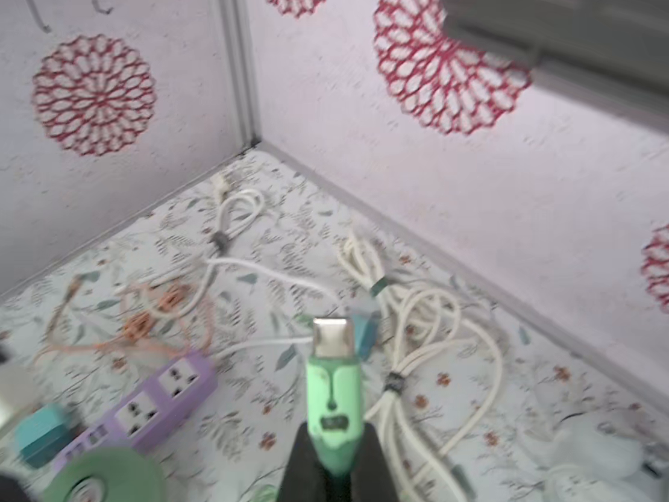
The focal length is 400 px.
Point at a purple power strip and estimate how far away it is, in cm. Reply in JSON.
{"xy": [138, 424], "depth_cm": 42.1}
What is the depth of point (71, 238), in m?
0.66
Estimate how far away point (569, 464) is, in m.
0.35
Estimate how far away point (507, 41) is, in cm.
33.2
